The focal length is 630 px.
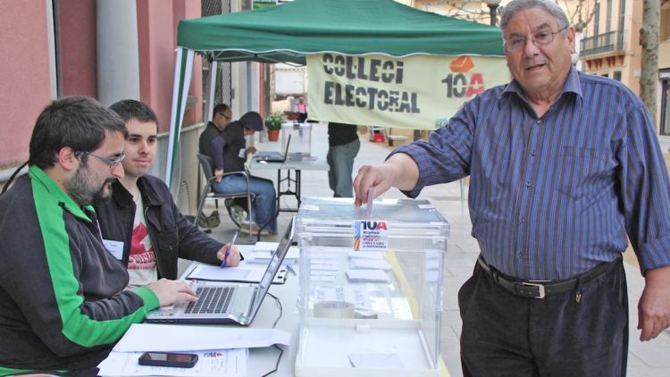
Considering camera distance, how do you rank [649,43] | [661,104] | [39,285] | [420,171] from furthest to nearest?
1. [661,104]
2. [649,43]
3. [420,171]
4. [39,285]

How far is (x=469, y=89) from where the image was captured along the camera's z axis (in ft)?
21.3

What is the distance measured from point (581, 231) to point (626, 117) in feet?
1.28

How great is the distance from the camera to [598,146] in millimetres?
2010

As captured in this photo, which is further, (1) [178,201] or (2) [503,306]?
(1) [178,201]

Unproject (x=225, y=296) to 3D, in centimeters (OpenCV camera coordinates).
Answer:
(-41, 41, 240)

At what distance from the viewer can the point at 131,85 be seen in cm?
526

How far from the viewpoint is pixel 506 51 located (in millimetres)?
2174

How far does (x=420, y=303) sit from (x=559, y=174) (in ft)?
2.04

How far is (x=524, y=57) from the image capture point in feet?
6.86

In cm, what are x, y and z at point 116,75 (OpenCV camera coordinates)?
(-179, -93, 519)

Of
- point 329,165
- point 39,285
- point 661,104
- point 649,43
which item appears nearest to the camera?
point 39,285

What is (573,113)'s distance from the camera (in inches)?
81.6

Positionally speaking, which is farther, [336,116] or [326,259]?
[336,116]

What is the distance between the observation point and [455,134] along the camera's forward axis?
2.31m

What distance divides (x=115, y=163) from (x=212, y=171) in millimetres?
4642

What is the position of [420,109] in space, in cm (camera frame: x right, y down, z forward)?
(88, -81, 652)

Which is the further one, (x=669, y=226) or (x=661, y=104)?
(x=661, y=104)

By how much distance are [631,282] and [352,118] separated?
306 centimetres

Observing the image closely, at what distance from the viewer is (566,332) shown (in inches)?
79.7

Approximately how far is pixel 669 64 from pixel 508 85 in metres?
32.5

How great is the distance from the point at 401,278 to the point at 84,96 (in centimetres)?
141

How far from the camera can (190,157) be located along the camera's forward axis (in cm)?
858
